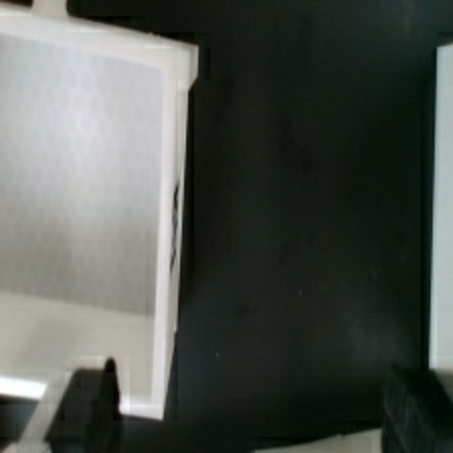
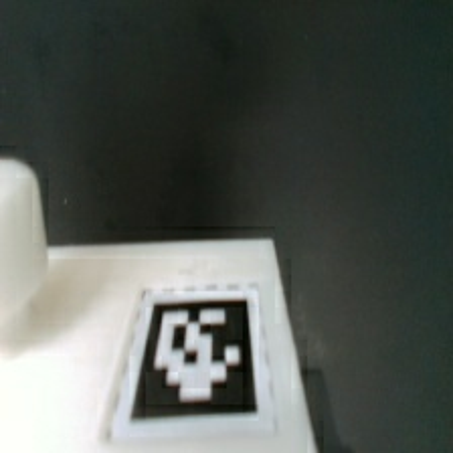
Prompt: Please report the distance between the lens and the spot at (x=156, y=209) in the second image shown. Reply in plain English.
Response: 13.0cm, roughly.

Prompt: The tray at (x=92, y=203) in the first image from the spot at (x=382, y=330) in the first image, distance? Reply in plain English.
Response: Around 15.9cm, point to point.

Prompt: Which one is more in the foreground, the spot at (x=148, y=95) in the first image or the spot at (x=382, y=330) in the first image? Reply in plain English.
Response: Should be the spot at (x=148, y=95) in the first image.

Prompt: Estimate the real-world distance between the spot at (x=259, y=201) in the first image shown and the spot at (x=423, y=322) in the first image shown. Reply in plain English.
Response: I'd say 9.9cm.

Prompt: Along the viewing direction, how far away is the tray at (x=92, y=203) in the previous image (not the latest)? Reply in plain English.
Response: Estimated at 16.0cm.

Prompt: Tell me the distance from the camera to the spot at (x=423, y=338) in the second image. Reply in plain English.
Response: 14.3cm or so.

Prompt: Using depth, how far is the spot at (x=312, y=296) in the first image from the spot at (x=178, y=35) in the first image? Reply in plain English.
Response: Just about 10.1cm.

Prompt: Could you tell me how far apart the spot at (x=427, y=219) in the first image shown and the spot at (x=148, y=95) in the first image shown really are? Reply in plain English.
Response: roughly 14.6cm

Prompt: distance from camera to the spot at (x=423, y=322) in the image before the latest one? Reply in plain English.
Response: 17.6cm, roughly.

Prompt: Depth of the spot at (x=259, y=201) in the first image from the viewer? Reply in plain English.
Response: 16.2cm.

